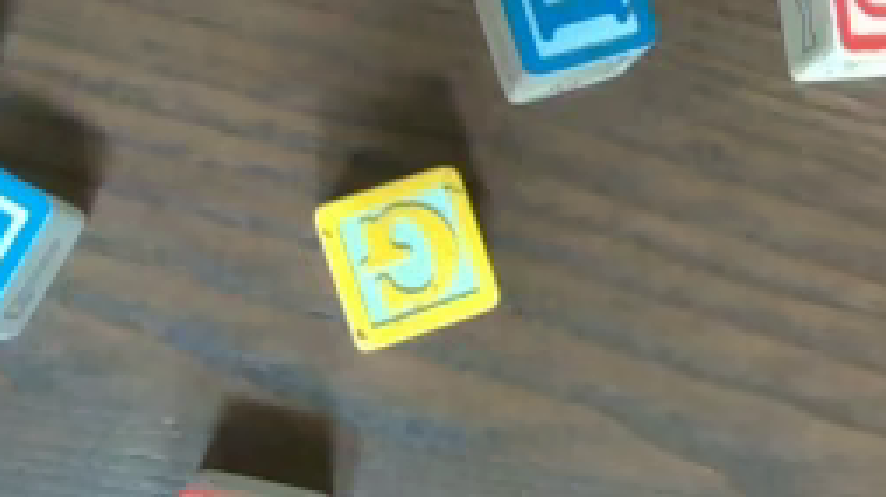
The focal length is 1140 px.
Q: From this photo, how wide is the yellow cube at (404, 243)? Roughly is fine.
A: 1 in
Q: What's the depth of the yellow cube at (404, 243) in this frame?
a. 4 in
b. 9 in
c. 1 in
d. 2 in
A: b.
